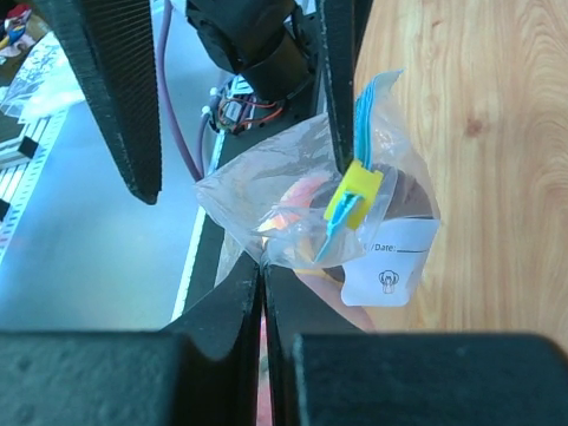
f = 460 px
How far off is the yellow slider @ column 353, row 197 from the point at column 200, row 1? Roughly is fine. Answer in a sentence. -> Taking depth into account, the point at column 200, row 1 and the yellow slider @ column 353, row 197 are 305 mm apart.
From where this photo was taken, how far away is the yellow slider @ column 353, row 197? Roughly is fine. Answer in a sentence. -> The yellow slider @ column 353, row 197 appears at a camera distance of 110 mm.
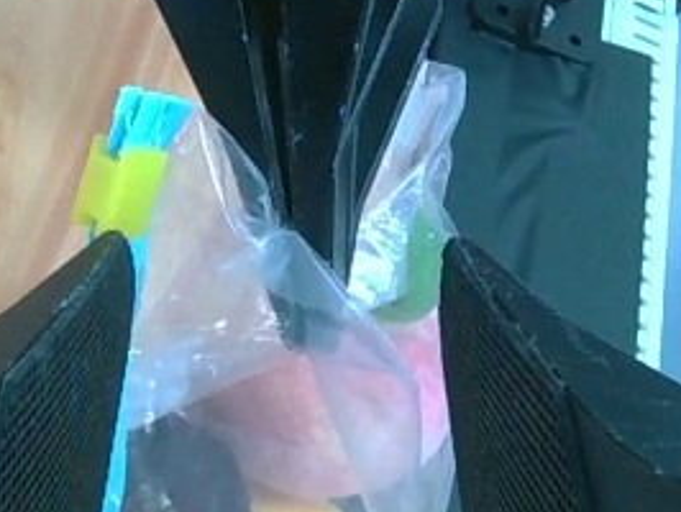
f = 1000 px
How far off is the bag @ column 300, row 359 from the point at column 11, row 96? Roughly is fine. Answer in a sentence. -> Taking depth into account, the point at column 11, row 96 and the bag @ column 300, row 359 are 257 mm apart.
From where this photo was taken, how far away is the bag @ column 300, row 359? Roughly is fine. Answer in a sentence. -> The bag @ column 300, row 359 appears at a camera distance of 169 mm.
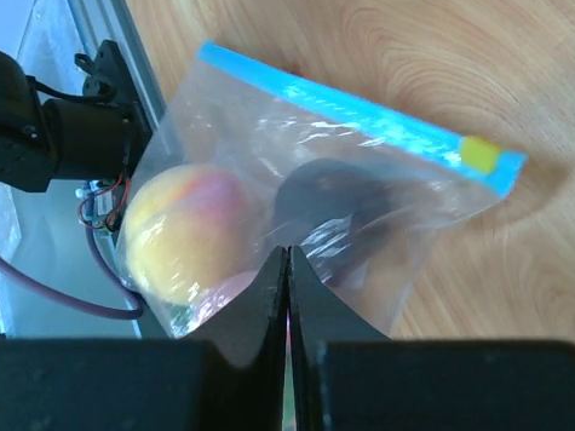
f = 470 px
How far off is the bag @ column 369, row 170 from the yellow-orange fruit @ column 188, row 230? Roughly is fine. Answer in a sentence. -> Taking depth into account, the yellow-orange fruit @ column 188, row 230 and the bag @ column 369, row 170 are 94 mm apart.
From where this photo was taken, how far away is the point at column 548, row 299? Roughly is fine. Answer in a sentence. -> The point at column 548, row 299 appears at a camera distance of 175 mm.
